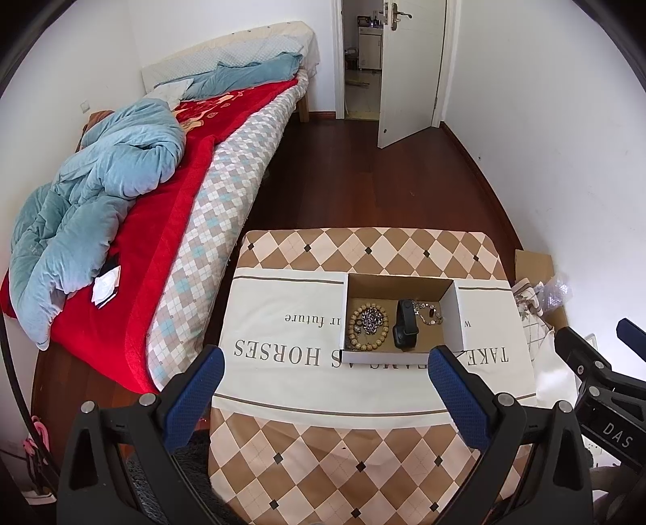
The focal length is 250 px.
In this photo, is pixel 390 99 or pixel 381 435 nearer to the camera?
pixel 381 435

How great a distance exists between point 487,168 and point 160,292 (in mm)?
1704

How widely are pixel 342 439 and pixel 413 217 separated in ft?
3.557

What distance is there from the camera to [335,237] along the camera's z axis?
0.505 m

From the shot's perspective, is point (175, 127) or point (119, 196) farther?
point (175, 127)

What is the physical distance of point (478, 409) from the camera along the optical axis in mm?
63

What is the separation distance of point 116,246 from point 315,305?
538 millimetres

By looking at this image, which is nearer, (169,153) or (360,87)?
(169,153)

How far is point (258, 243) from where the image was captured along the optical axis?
0.507 m

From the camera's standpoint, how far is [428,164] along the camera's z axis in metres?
1.436

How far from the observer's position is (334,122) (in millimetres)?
1819

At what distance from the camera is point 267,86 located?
1.143 metres

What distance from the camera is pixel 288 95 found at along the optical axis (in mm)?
1078

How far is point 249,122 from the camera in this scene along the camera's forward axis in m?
0.832

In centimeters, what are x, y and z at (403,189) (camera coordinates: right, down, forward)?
(43.8, -47.3, 128.2)

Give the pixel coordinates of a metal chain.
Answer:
(374,319)

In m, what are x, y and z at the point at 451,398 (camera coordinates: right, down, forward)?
(0.051, 0.051, 0.082)

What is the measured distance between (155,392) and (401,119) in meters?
1.950
